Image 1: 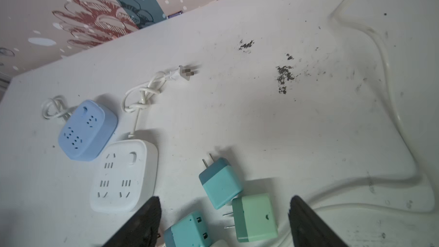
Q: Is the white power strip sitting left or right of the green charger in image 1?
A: left
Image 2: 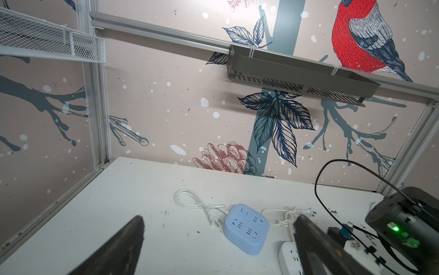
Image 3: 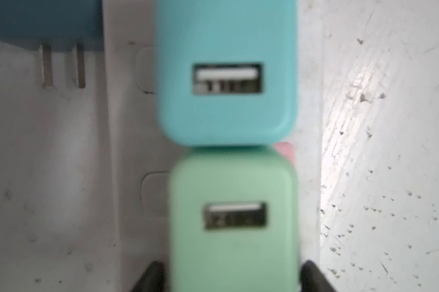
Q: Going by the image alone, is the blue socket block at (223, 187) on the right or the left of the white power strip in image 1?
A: right
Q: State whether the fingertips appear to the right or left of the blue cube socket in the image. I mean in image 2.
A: left
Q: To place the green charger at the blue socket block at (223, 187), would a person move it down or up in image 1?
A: up
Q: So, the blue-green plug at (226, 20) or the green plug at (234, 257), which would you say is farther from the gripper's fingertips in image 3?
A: the blue-green plug
